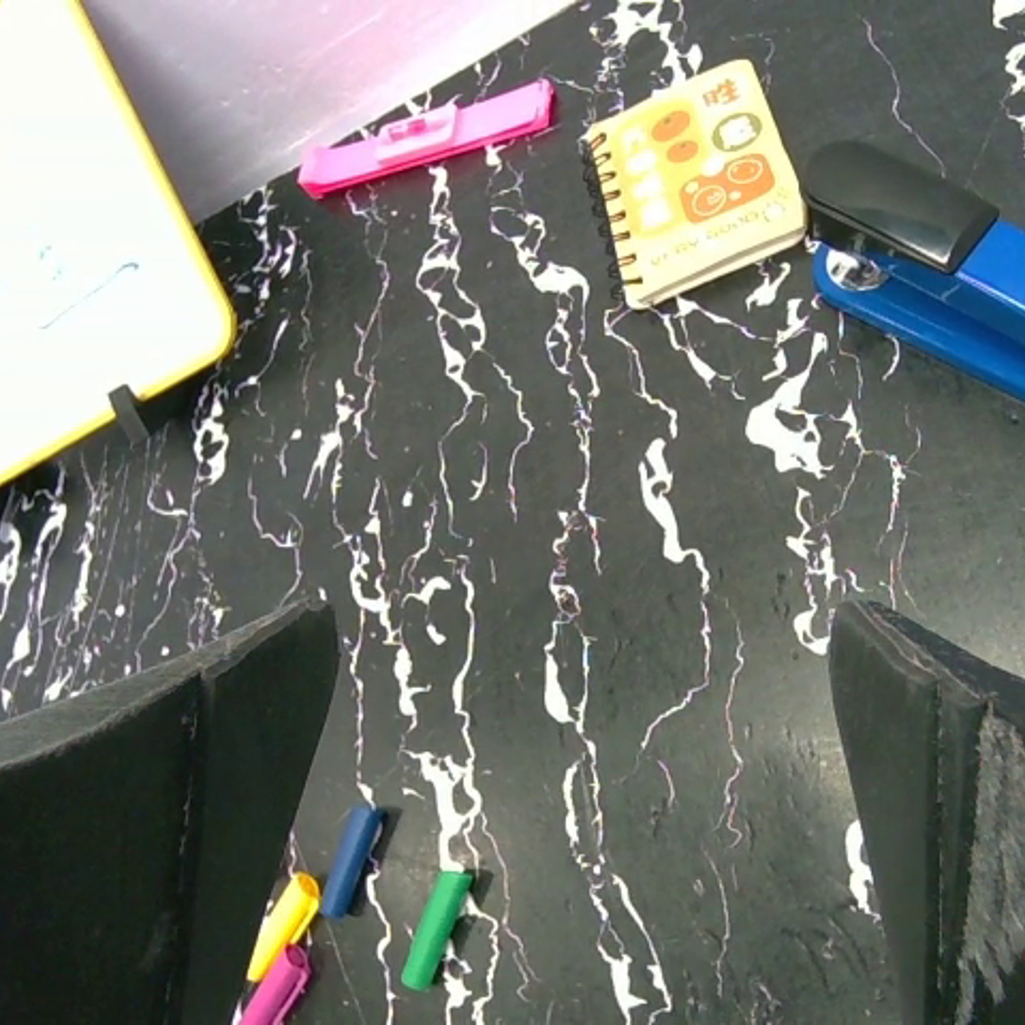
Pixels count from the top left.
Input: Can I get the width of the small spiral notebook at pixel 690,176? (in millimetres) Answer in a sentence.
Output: The span of the small spiral notebook at pixel 690,176 from edge to edge is 81 mm.
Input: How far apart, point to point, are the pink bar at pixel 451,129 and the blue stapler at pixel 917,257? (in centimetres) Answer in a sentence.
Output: A string stretched from the pink bar at pixel 451,129 to the blue stapler at pixel 917,257 would measure 28.7 cm.
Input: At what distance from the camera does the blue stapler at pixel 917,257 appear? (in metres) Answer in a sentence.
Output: From the lens, the blue stapler at pixel 917,257 is about 0.255 m away.
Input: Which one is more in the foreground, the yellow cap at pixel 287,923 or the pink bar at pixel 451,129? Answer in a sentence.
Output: The yellow cap at pixel 287,923 and the pink bar at pixel 451,129 differ in depth, and the closer of them is the yellow cap.
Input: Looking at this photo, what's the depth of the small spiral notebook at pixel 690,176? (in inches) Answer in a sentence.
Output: Along the camera's viewing axis, the small spiral notebook at pixel 690,176 is 14.1 in out.
